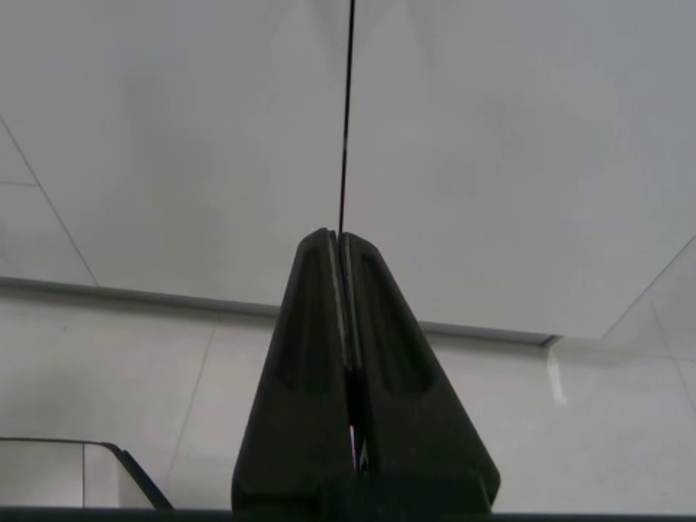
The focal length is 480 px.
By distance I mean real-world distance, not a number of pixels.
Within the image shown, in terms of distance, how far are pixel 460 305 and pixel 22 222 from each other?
66.5 cm

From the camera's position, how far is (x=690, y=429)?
0.795 metres

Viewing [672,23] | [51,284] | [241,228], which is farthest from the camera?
[51,284]

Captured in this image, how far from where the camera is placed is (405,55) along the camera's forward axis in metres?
0.441

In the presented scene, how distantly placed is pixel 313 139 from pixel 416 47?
0.142 m

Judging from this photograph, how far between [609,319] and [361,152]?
1.621 feet

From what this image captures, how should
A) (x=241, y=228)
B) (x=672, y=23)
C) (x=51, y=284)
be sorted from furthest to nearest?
(x=51, y=284) > (x=241, y=228) > (x=672, y=23)

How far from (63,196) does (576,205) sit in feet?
2.111

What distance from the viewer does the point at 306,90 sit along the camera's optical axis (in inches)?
18.46

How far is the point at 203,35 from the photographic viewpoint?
1.401 ft

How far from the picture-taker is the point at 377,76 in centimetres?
45.7

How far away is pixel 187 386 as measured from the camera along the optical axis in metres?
0.761

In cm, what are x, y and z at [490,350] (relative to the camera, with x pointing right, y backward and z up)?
(24.7, -85.6, -15.7)

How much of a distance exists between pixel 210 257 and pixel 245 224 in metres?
0.095

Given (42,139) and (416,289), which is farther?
(416,289)

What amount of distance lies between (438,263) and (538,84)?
276 mm

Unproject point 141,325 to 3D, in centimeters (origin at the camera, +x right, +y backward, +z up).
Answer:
(-37.8, -82.7, -11.9)

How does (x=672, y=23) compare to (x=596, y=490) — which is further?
(x=596, y=490)

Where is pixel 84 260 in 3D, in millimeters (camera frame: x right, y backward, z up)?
(-410, -695, 1)

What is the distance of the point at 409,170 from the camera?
545 mm

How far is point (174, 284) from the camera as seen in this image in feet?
2.395

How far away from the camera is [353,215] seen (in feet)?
1.976
